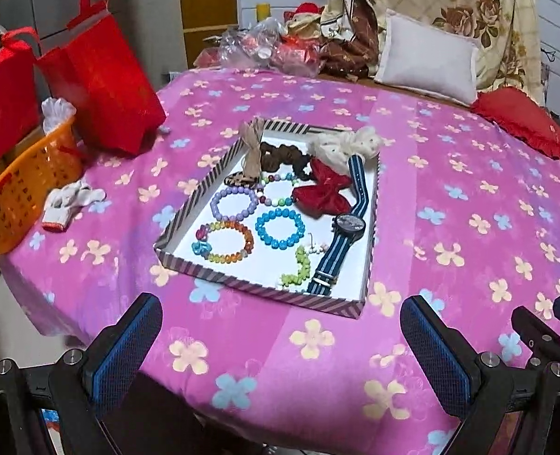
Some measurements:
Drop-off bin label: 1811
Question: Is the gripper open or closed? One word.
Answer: Open

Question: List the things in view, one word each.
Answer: Tray, bracelets, watch, scrunchies, bow, tablecloth, basket, bag, pillow, glove, gripper

Question: How much distance separates the camera from the pink flowered cloth seen at (470, 214) (millimetres)?
Answer: 373 mm

Question: the striped tray seen at (173, 226) or the point at (262, 357) nearer to camera
Answer: the point at (262, 357)

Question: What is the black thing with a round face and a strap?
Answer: A wristwatch

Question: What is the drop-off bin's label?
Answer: The drop-off bin's label is 1811.

